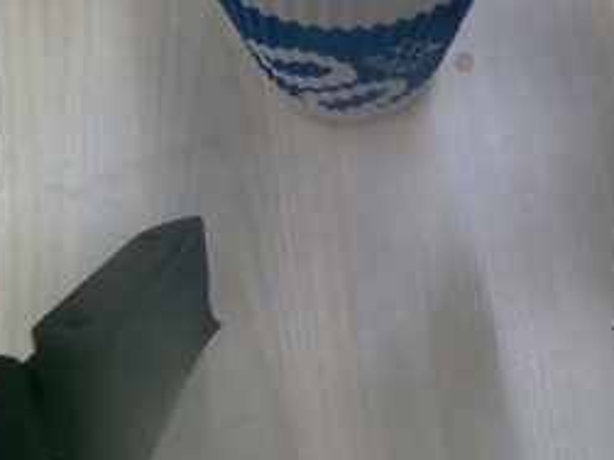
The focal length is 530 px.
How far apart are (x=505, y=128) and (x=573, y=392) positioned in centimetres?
7.9

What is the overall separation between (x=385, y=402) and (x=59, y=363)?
102 mm

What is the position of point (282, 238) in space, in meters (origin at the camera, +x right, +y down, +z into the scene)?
(-0.007, 0.002, 0.159)

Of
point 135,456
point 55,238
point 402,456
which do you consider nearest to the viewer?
point 135,456

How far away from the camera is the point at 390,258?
0.154 m

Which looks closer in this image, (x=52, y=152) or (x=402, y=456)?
(x=402, y=456)

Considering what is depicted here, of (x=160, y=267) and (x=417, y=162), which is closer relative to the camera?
(x=160, y=267)

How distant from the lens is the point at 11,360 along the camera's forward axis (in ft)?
0.221

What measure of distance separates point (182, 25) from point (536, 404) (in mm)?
159

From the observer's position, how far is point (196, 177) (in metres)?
0.165

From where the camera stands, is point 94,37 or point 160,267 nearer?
point 160,267

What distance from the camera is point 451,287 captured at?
15.1 cm

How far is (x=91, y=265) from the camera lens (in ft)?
0.540

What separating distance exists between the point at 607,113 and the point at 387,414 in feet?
0.369

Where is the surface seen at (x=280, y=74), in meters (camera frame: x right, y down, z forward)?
(-0.006, -0.038, 0.129)

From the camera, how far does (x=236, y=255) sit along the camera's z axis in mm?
160

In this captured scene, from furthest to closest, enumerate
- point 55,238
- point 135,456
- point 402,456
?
1. point 55,238
2. point 402,456
3. point 135,456

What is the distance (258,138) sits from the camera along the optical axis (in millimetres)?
165

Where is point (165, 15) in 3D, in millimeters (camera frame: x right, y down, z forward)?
(-46, -70, 177)

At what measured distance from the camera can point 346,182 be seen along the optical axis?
0.524ft

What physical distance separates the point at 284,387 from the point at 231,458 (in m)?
0.024

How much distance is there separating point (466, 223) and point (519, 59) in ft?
0.185

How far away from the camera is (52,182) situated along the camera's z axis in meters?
0.171
